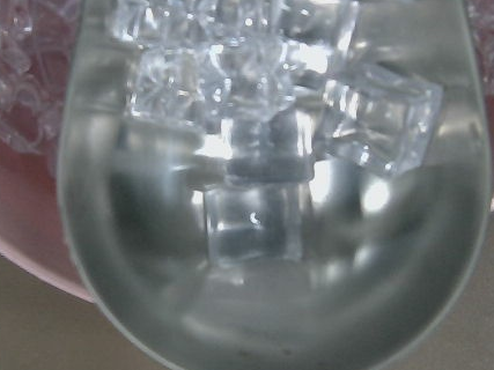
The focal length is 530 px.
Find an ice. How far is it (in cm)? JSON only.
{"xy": [381, 115], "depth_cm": 13.7}
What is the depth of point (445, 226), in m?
0.13
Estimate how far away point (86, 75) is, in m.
0.14
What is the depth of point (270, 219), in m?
0.14
